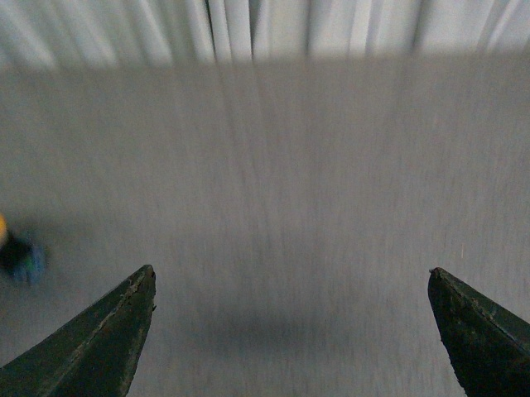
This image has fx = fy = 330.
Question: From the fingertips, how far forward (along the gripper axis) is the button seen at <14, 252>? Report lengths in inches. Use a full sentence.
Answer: The remaining forward travel before the fingers are even with the button seen at <14, 252> is 7.5 inches.

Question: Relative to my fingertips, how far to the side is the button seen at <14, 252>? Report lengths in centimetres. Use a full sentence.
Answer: Lining my fingers up with the button seen at <14, 252> takes a sideways move of 26.9 centimetres left.

